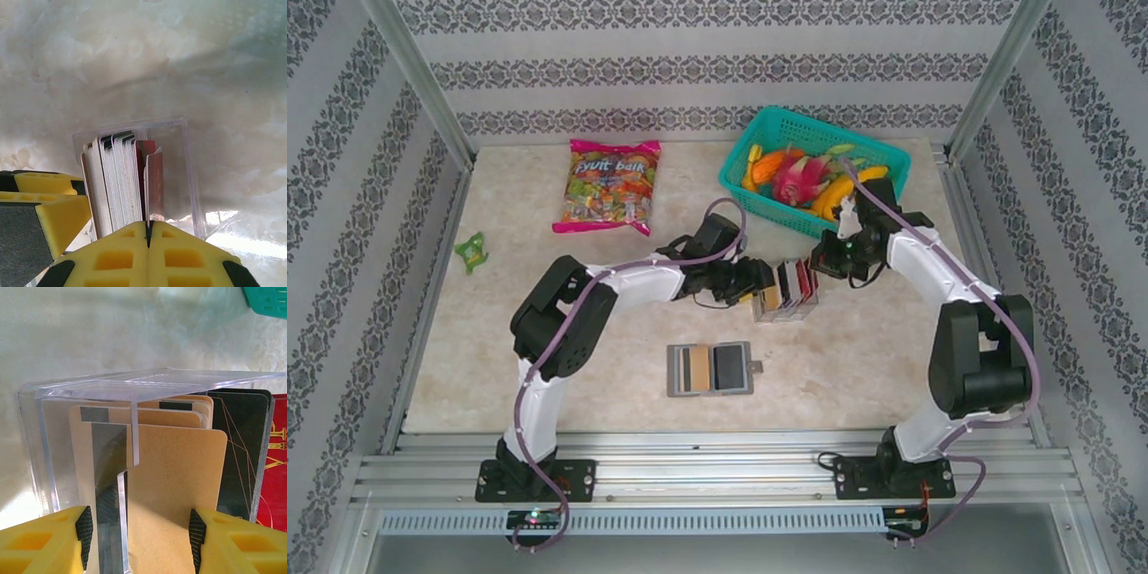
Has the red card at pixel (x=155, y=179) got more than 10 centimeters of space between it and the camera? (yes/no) Yes.
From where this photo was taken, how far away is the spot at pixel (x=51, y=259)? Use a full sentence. The distance between the camera and the spot at pixel (x=51, y=259) comes out to 13.9 centimeters.
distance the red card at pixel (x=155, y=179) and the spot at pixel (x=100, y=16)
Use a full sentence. Between the red card at pixel (x=155, y=179) and the spot at pixel (x=100, y=16), the distance is 15.7 centimeters.
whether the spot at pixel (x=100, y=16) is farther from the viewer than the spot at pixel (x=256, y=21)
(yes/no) Yes.
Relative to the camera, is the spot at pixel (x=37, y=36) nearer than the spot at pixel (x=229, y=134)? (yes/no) No.
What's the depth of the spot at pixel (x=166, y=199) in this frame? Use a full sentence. Along the camera's viewing axis, the spot at pixel (x=166, y=199) is 20.1 centimeters out.
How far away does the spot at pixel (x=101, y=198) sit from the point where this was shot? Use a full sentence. The distance between the lens and the spot at pixel (x=101, y=198) is 15.3 centimeters.
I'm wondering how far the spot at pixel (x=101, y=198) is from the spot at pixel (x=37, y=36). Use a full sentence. The real-world distance between the spot at pixel (x=37, y=36) and the spot at pixel (x=101, y=198) is approximately 19.5 centimeters.
